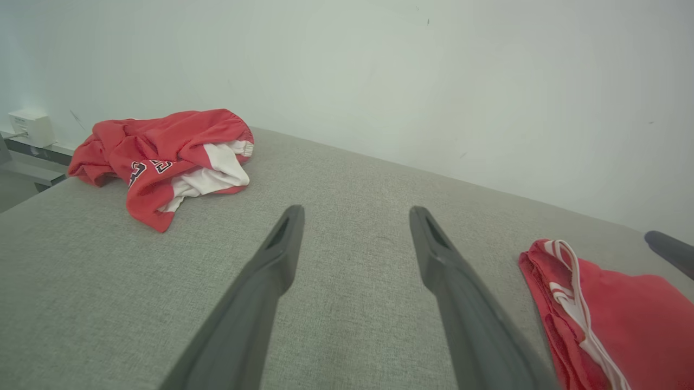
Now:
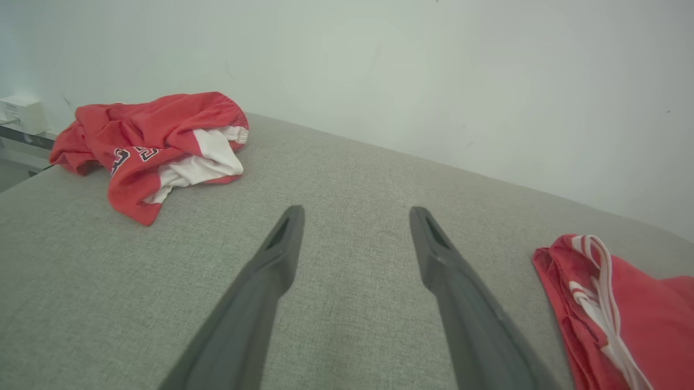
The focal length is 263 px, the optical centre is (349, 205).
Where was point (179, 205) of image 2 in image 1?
[191, 213]
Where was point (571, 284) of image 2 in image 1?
[551, 284]
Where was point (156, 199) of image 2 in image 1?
[169, 208]
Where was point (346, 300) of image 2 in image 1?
[345, 299]
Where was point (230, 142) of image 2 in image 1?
[236, 155]
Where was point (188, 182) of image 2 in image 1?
[199, 192]
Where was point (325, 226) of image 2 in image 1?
[325, 232]
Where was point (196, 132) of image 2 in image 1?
[206, 146]
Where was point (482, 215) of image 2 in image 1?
[472, 222]
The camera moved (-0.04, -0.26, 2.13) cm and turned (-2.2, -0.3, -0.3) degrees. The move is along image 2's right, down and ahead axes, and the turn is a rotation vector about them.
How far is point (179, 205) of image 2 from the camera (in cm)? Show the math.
Same point in image 1: (191, 213)
Lens distortion: small
Corrected for the turn = (191, 213) rotated by (2.2, 0.3, 0.3) degrees = (193, 202)
Shift in x = 193 - 179 = 14 px
Pixels from centre = 193 - 349 = -156 px
Depth = (focal length · move right - pixels from centre · move ahead) / shift = (263 · (-0.04) - (-156) · 2.13) / 14 = (-10.52 - (-332.28)) / 14 = 321.76 / 14 = 23.0 cm
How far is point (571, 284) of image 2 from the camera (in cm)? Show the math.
Same point in image 1: (551, 284)
Lens distortion: small
Corrected for the turn = (551, 284) rotated by (2.2, 0.3, 0.3) degrees = (551, 274)
Shift in x = 551 - 571 = -20 px
Pixels from centre = 551 - 349 = 202 px
Depth = (focal length · move right - pixels from centre · move ahead) / shift = (263 · (-0.04) - 202 · 2.13) / (-20) = (-10.52 - 430.26) / (-20) = -440.78 / (-20) = 22.0 cm
